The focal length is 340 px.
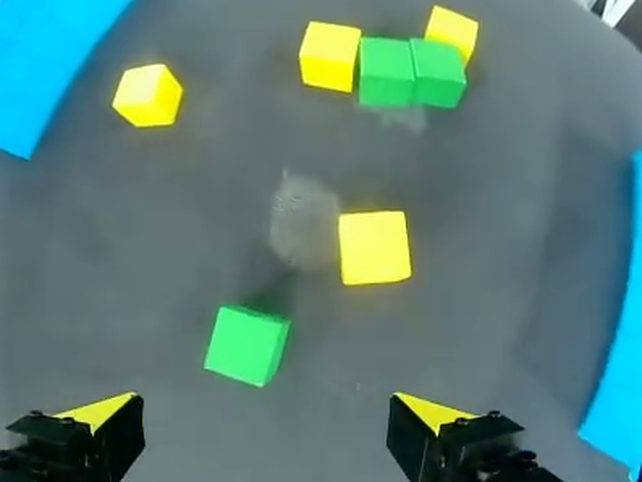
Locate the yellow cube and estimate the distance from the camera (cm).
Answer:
(375,246), 14.3 cm

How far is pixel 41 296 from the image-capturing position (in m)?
0.177

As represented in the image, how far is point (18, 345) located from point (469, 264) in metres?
0.309

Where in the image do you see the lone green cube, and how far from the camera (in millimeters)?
[248,345], 139 millimeters

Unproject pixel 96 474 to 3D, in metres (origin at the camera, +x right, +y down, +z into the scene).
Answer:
(-0.054, 0.057, 0.056)

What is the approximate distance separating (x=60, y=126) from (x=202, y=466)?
0.264 meters

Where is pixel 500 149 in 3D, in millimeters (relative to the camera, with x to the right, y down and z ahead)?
(107, -56, 179)

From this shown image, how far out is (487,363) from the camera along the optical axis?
15.9 cm

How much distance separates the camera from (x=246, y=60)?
19.7 centimetres

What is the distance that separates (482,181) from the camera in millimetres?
176

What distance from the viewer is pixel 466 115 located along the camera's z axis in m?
0.183

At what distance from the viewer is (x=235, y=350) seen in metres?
0.139

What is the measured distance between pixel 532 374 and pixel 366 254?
12.2 centimetres

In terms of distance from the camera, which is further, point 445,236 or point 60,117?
point 60,117

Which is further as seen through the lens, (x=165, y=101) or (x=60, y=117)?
(x=60, y=117)

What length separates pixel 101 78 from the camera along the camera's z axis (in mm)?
203

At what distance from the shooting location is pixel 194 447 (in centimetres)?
15.8

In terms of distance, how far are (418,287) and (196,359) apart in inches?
4.84

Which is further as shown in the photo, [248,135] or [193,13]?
[193,13]
